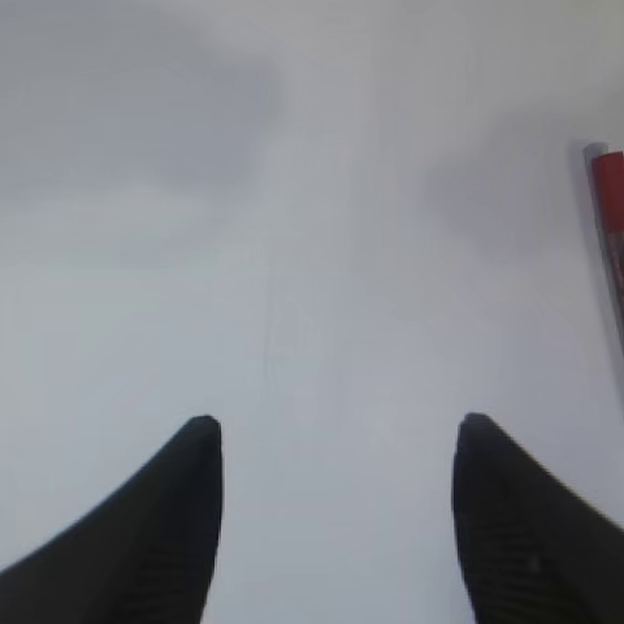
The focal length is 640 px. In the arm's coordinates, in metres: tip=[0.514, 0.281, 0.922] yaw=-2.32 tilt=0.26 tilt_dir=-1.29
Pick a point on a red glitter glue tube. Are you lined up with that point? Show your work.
Red glitter glue tube: pixel (615, 198)
Where the gripper would land: (286, 312)
Gap right in the picture ≈ 0.135 m
Gap up in the picture ≈ 0.048 m
Picture right, in the arm's axes = (cos(yaw), sin(yaw)) = (cos(-2.32), sin(-2.32)) = (-0.681, -0.732)
Picture up, in the arm's axes = (-sin(yaw), cos(yaw)) = (0.732, -0.681)
Move = gap right × picture right + gap up × picture up = 0.135 × (-0.681, -0.732) + 0.048 × (0.732, -0.681) = (-0.057, -0.132) m
New position = tip + move = (0.514, 0.281) + (-0.057, -0.132) = (0.457, 0.149) m
Length of the move = √((-0.057)² + (-0.132)²) = 0.144 m
Lined up (within 0.02 m)? 0.144 ≥ 0.02, so no
